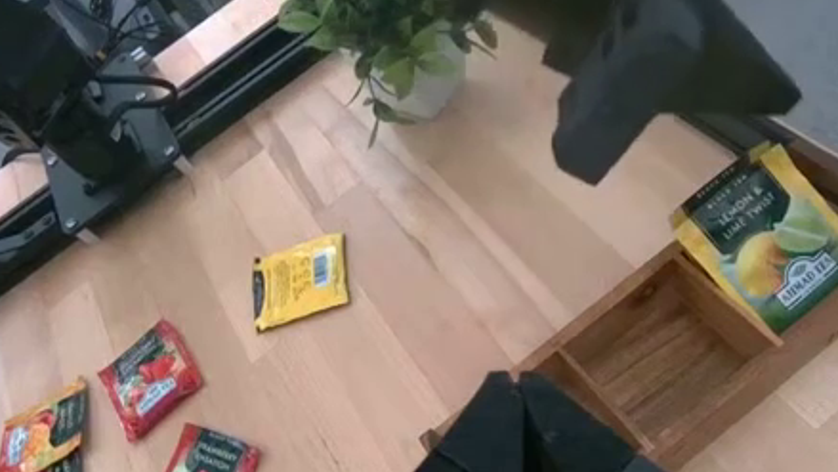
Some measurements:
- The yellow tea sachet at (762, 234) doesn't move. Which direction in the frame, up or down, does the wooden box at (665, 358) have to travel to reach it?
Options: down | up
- up
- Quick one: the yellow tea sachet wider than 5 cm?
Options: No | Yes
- Yes
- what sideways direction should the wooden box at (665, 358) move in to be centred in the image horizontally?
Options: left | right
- left
